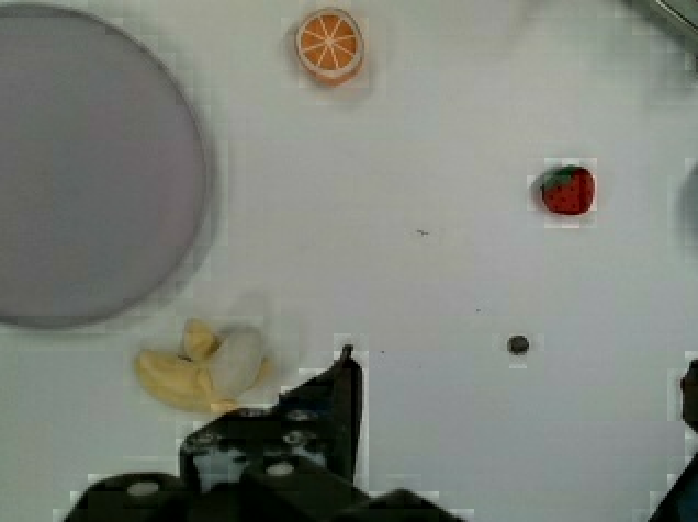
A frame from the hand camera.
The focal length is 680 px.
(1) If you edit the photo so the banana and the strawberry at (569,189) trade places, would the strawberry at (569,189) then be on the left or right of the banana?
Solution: left
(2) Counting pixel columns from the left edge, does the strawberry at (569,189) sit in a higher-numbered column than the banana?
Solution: yes
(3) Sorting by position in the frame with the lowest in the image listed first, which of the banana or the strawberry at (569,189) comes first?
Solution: the banana
